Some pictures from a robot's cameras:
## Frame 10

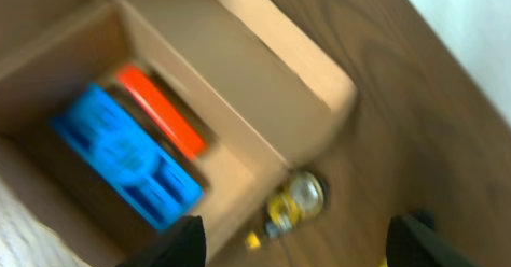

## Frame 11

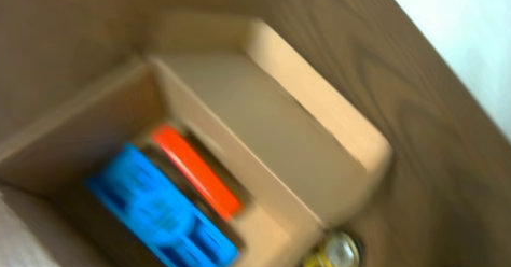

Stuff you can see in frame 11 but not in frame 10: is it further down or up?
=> up
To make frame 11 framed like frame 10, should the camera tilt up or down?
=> down
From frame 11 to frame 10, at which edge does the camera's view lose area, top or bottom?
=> top
